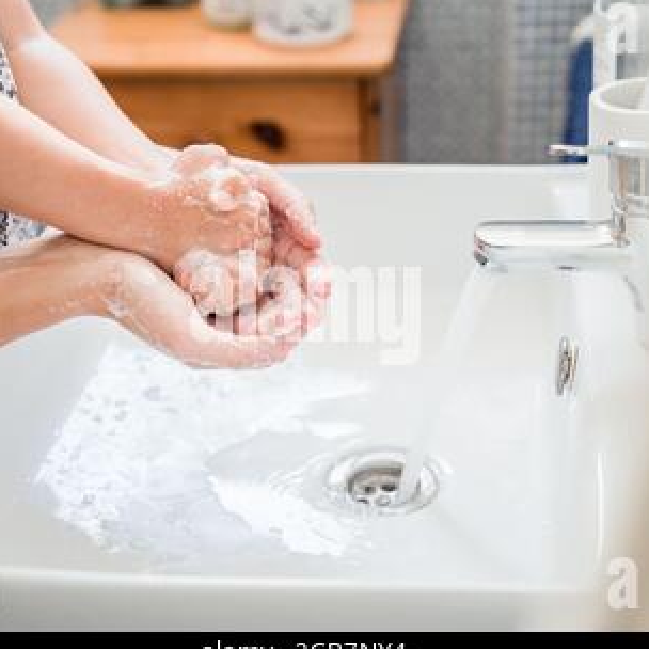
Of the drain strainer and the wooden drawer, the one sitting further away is the wooden drawer.
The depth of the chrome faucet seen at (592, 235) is 1.09 m.
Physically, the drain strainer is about 0.07 m in length.
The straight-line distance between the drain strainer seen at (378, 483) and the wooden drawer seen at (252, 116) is 0.78 m.
